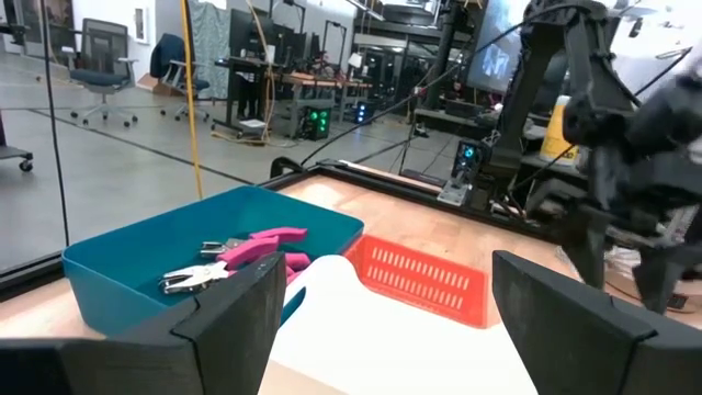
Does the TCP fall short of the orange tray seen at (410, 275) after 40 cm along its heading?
no
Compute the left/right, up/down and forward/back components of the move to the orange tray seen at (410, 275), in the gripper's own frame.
right: 6.0 cm / down: 18.4 cm / forward: 28.9 cm
